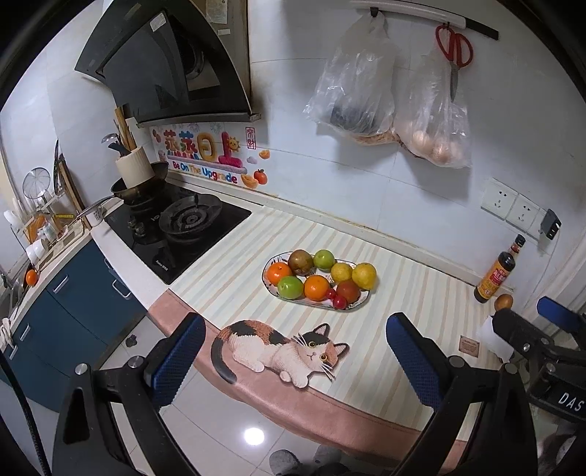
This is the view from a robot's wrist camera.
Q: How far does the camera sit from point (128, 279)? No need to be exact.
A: 58 centimeters.
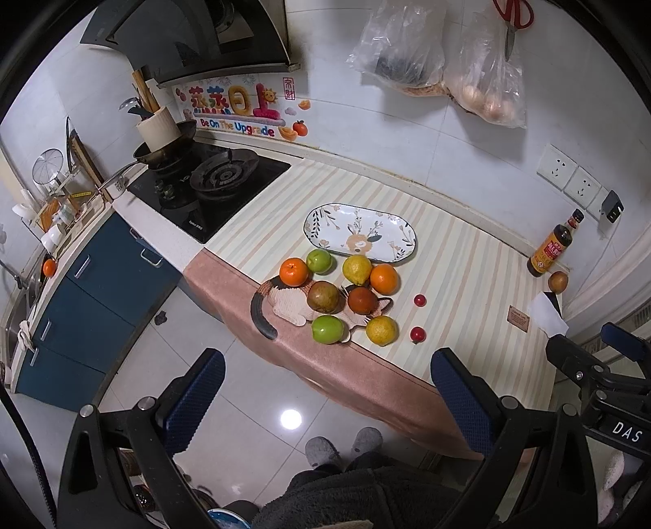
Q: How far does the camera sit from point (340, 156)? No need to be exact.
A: 74 centimeters.
